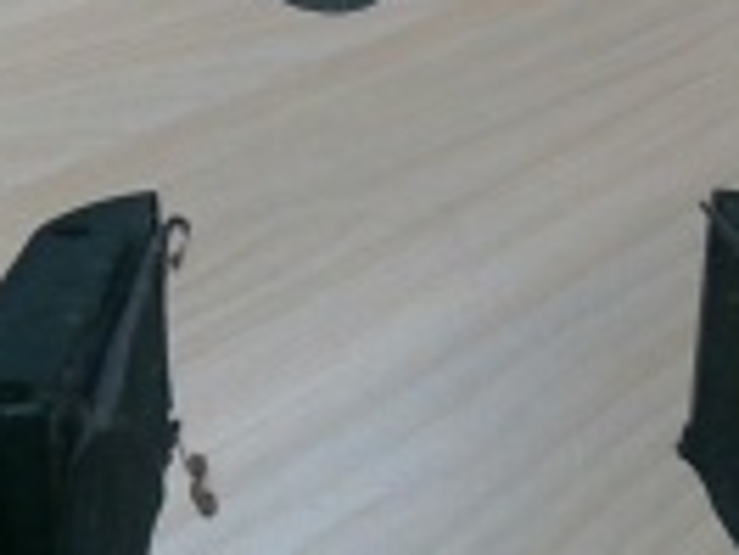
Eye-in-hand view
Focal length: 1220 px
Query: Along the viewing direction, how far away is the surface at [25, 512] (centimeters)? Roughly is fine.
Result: Maybe 7 cm.
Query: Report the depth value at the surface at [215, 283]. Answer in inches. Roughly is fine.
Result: Maybe 12 in.
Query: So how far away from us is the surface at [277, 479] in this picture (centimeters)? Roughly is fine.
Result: Roughly 28 cm from the viewpoint.
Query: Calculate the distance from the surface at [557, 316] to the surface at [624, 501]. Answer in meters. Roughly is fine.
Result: About 0.05 m.
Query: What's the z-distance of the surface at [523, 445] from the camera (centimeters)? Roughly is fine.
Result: Approximately 30 cm.
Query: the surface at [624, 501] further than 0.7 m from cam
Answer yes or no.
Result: no
